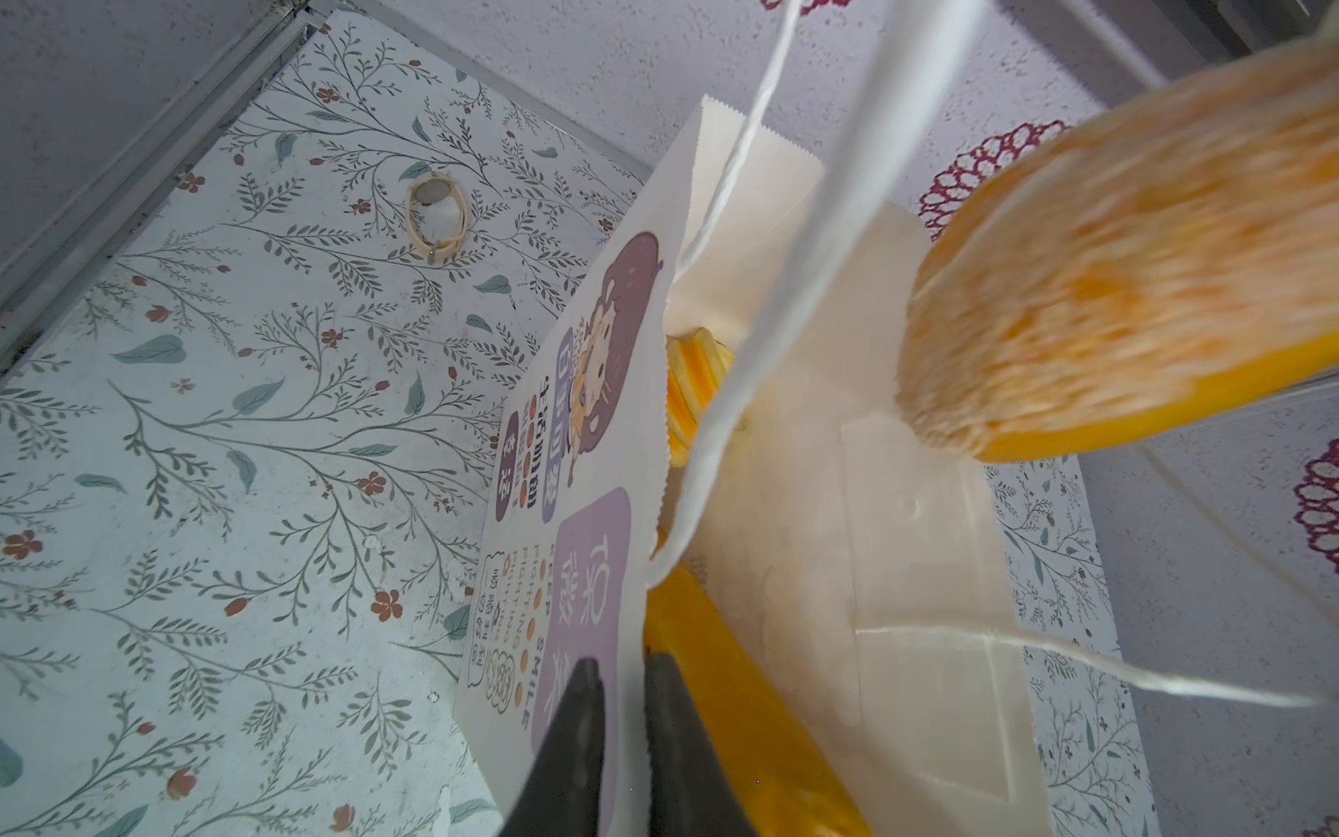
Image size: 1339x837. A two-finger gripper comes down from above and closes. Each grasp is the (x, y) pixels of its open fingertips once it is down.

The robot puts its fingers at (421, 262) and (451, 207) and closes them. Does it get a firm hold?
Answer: No

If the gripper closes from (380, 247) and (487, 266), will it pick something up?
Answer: No

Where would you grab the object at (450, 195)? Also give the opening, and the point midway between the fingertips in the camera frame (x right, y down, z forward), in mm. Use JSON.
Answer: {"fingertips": [[391, 212], [478, 227]], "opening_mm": 68, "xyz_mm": [-166, -156, 403]}

